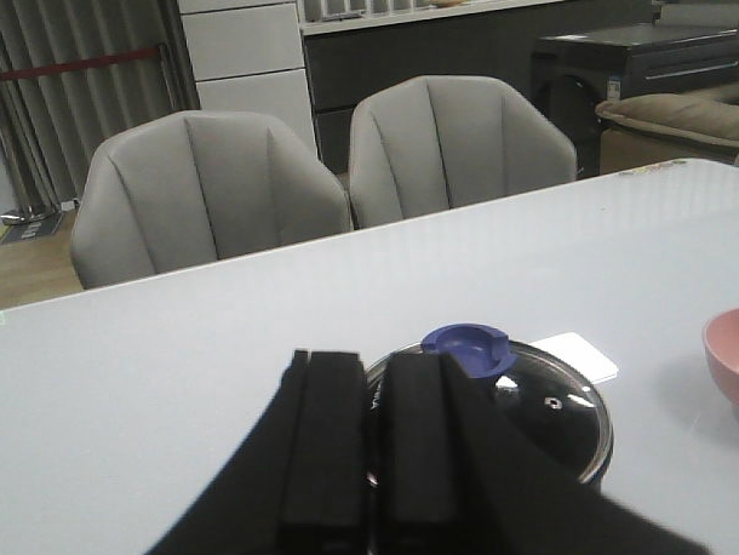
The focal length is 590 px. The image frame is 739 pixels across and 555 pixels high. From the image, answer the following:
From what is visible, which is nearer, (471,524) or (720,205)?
(471,524)

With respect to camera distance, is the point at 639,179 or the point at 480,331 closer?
the point at 480,331

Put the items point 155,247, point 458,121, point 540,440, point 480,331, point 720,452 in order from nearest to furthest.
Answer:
1. point 540,440
2. point 480,331
3. point 720,452
4. point 155,247
5. point 458,121

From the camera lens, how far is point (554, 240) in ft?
2.725

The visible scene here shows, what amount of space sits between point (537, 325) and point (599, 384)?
0.386ft

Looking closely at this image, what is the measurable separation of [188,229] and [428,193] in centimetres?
49.5

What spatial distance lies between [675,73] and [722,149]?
1.753ft

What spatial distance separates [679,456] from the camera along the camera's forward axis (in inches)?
18.12

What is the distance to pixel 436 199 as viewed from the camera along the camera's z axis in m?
1.272

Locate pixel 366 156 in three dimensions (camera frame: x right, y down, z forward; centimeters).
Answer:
(-0.6, -23.8, 116.2)

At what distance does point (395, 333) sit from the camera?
66.3 cm

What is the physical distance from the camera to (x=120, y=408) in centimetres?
59.7

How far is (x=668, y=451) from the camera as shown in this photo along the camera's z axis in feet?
1.525

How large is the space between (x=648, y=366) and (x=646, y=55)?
167.5 cm

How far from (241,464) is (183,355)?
0.622m

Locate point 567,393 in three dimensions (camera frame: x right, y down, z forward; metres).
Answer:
(0.131, 0.076, 0.398)

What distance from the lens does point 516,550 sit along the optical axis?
0.216 ft

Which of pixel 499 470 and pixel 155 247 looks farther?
pixel 155 247

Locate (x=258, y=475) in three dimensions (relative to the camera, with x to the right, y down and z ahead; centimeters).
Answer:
(-1.5, 2.6, 8.0)

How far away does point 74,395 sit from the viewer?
2.048ft

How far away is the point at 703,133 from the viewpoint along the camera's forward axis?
1576 millimetres

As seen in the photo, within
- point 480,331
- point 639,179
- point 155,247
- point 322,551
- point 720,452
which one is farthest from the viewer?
point 155,247

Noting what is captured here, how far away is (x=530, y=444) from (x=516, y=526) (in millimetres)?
20
